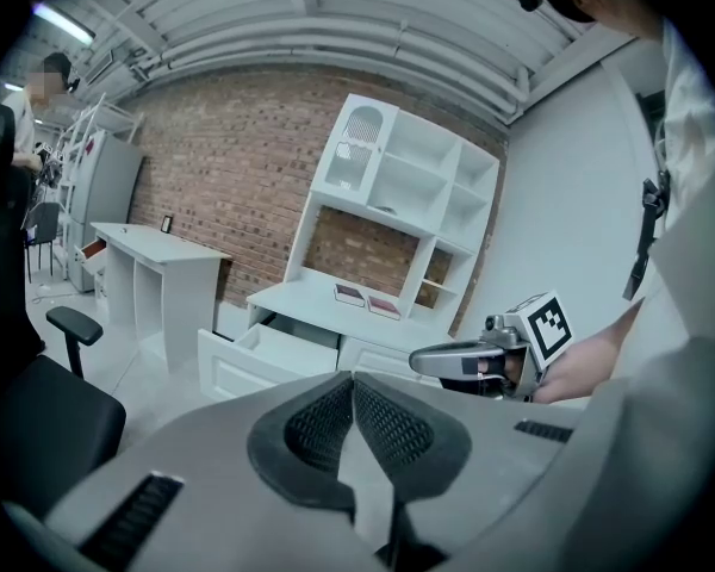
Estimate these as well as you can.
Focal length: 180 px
<question>Which of the surface at [483, 316] and the surface at [341, 140] is at the greater distance from the camera?</question>
<answer>the surface at [483, 316]</answer>
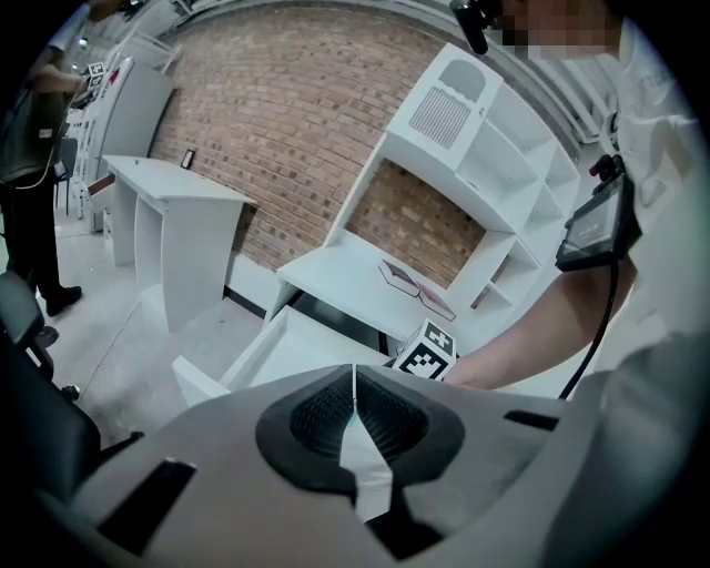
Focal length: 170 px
<question>Which of the surface at [447, 193] and the white desk located at [332, 266] is at the greater distance from the camera?</question>
<answer>the surface at [447, 193]</answer>
